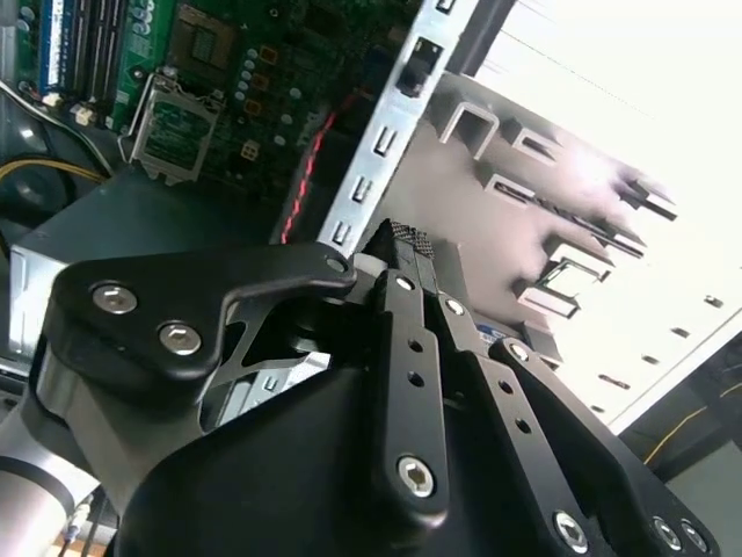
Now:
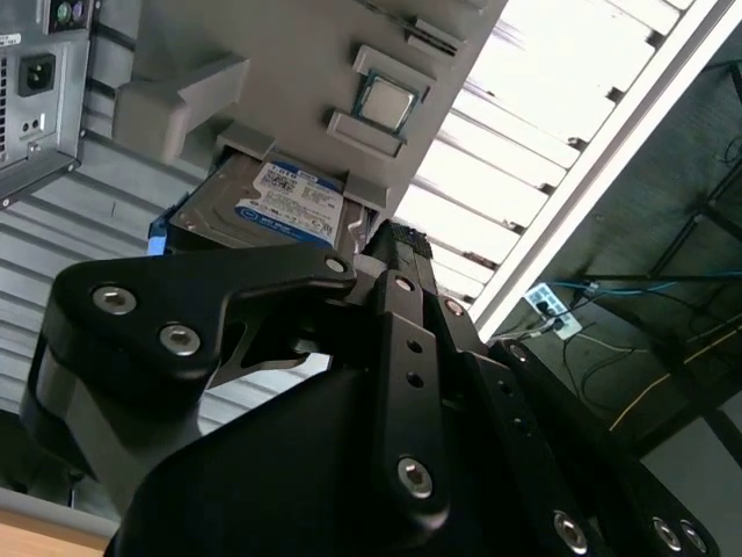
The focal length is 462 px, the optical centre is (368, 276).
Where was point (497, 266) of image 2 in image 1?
[629, 386]
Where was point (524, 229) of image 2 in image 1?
[658, 361]
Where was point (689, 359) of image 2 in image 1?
[725, 392]
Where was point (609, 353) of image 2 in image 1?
hidden
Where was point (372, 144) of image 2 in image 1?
[551, 308]
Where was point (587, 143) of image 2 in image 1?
[724, 302]
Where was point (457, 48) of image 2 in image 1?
[643, 253]
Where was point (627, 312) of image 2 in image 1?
hidden
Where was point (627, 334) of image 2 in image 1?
hidden
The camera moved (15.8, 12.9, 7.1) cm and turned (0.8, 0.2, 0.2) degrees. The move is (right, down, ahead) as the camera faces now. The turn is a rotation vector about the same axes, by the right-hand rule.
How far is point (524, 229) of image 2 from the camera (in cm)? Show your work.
Match in image 1: (658, 361)
Lens distortion: small
With the camera's turn undone = (658, 361) rotated by (-0.8, -0.2, -0.2) degrees = (657, 366)
Parallax in y = 366 - 229 = 137 px
Pixels from centre = 366 - 276 = 90 px
Depth = (focal length × move down - pixels from centre × move ahead) / parallax = (462 × 12.9 - 90 × 7.1) / 137 = (5959.8 - 639) / 137 = 5320.8 / 137 = 38.8 cm
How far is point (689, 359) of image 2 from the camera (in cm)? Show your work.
Match in image 1: (725, 392)
Lens distortion: small
With the camera's turn undone = (725, 392) rotated by (-0.8, -0.2, -0.2) degrees = (724, 397)
Parallax in y = 397 - 359 = 38 px
Pixels from centre = 397 - 276 = 121 px
Depth = (focal length × move down - pixels from centre × move ahead) / parallax = (462 × 12.9 - 121 × 7.1) / 38 = (5959.8 - 859.1) / 38 = 5100.7 / 38 = 134.2 cm
